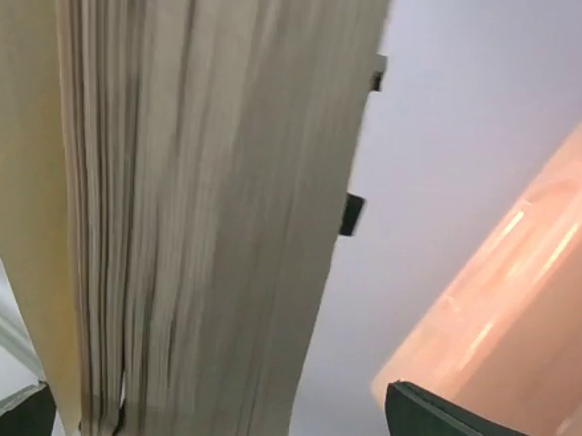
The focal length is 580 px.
Which one is less deep in the scene, the surface at [477, 327] or the surface at [505, 101]? The surface at [477, 327].
What distance separates the surface at [542, 97] from the camera in mm? A rough figure will do. 703 millimetres.
How far does the camera sit from the surface at [345, 268] in mm? A rough figure will do. 755 millimetres.
Find the depth of the surface at [524, 182]. Measure in mm. A rough figure will do. 719 millimetres.
Checking: how far is the surface at [394, 33] from my camera right now in mm? A rough figure will do. 710 millimetres.
What distance separates the surface at [521, 102] from the camera in mm? A rough figure will do. 706 millimetres.
What distance separates the surface at [345, 268] from the surface at [542, 97] in mm? A rough figure will do. 304 millimetres.
